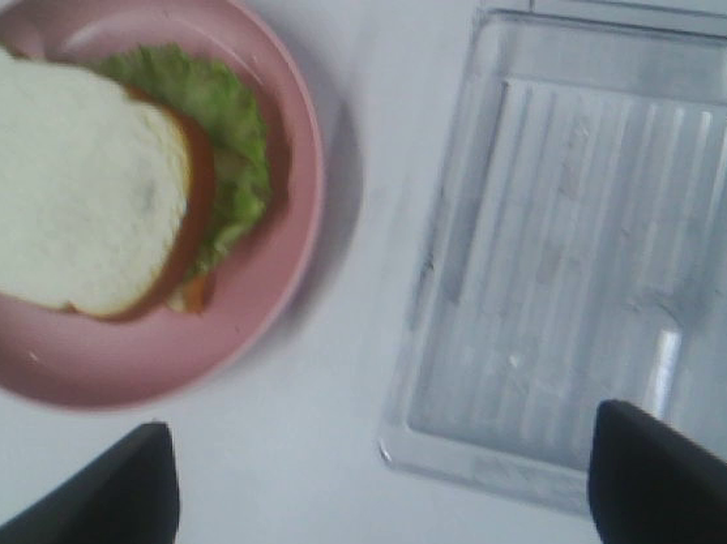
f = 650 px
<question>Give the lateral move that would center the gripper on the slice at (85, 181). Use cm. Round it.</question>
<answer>11 cm left.</answer>
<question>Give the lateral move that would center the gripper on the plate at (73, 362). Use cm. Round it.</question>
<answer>14 cm left.</answer>
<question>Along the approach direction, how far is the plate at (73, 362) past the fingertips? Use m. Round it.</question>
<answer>~0.18 m.</answer>
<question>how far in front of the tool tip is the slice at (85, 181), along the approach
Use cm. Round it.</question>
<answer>~17 cm.</answer>
